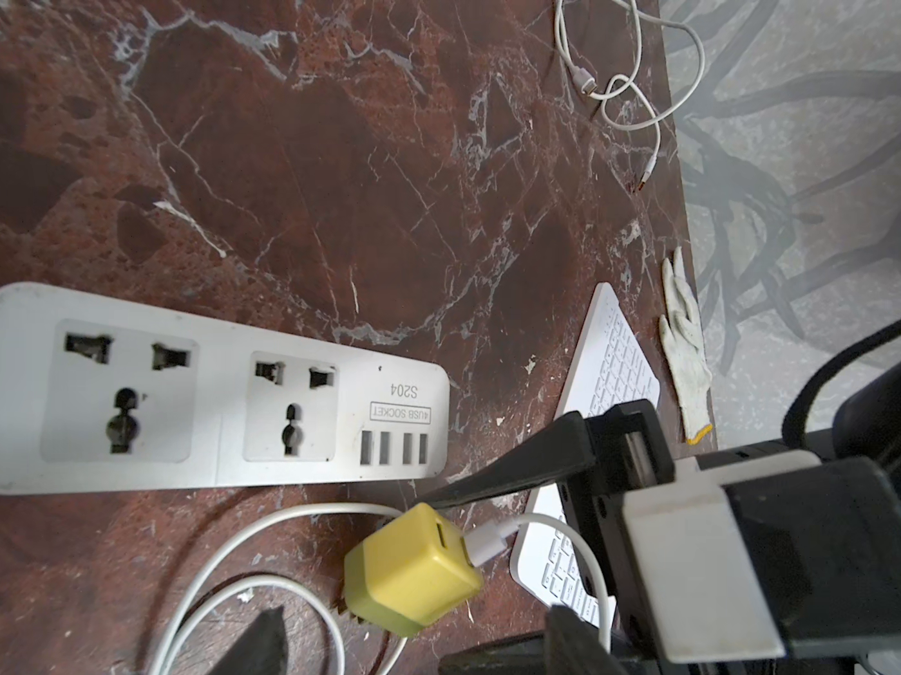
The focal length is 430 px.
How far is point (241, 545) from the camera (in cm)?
16.7
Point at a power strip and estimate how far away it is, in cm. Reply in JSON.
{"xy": [119, 395], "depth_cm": 11.9}
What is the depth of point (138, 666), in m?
0.143
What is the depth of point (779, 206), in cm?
55.9
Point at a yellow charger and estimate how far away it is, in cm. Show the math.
Position in the image: (411, 574)
Endpoints: (351, 611), (463, 538)
Apparent size = sqrt((463 - 351)**2 + (611 - 538)**2) = 134 px
Physical size ~ 5.3 cm
Depth = focal length * physical size / apparent size = 430 * 5.3 / 134 = 17.0 cm
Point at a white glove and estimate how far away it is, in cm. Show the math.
Position in the image: (682, 323)
Endpoints: (667, 259), (701, 438)
Apparent size = sqrt((701 - 667)**2 + (438 - 259)**2) = 182 px
Physical size ~ 20.9 cm
Depth = focal length * physical size / apparent size = 430 * 20.9 / 182 = 49.4 cm
